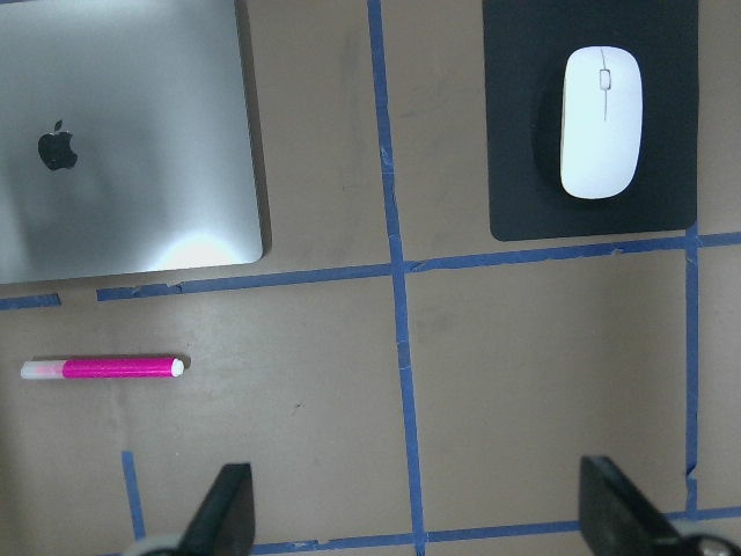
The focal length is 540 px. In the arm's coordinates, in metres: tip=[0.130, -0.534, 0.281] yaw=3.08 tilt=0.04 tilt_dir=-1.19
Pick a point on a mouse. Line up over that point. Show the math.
Mouse: pixel (603, 86)
Spot straight below the gripper: (394, 321)
Gap right in the picture ≈ 0.156 m
Gap up in the picture ≈ 0.177 m
Picture right, in the arm's axes = (cos(yaw), sin(yaw)) = (cos(3.08), sin(3.08)) = (-0.998, 0.062)
Picture up, in the arm's axes = (-sin(yaw), cos(yaw)) = (-0.062, -0.998)
Move = gap right × picture right + gap up × picture up = 0.156 × (-0.998, 0.062) + 0.177 × (-0.062, -0.998) = (-0.167, -0.167) m
Goal = tip + move = (0.130, -0.534) + (-0.167, -0.167) = (-0.037, -0.701) m
Distance to move = √((-0.167)² + (-0.167)²) = 0.236 m
Lined up already (within 0.02 m)? 0.236 ≥ 0.02, so no
